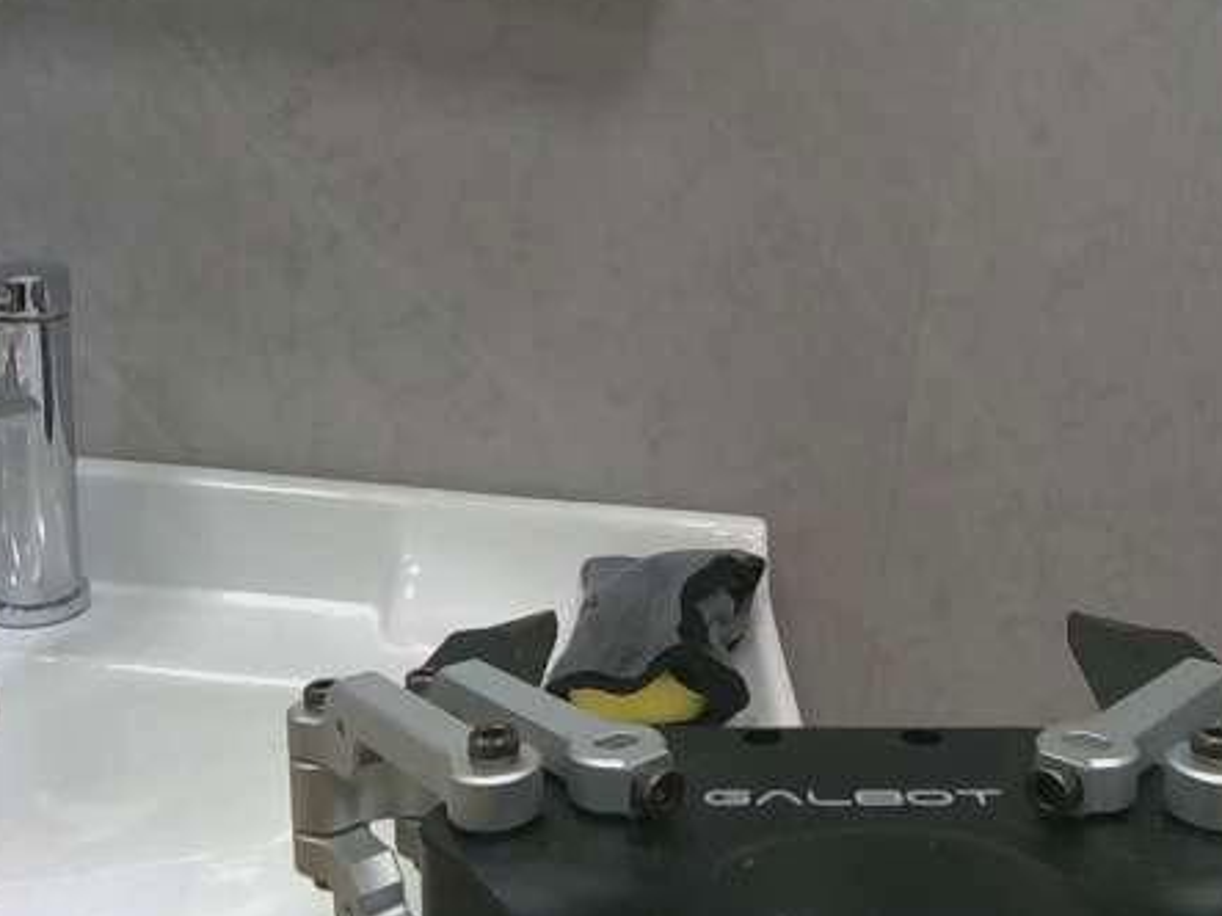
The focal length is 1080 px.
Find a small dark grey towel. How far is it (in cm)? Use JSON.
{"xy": [668, 611], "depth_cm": 53.2}
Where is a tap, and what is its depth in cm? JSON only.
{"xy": [17, 406], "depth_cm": 51.9}
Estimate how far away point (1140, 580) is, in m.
0.699
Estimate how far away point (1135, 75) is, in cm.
63.0
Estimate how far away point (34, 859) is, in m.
0.516
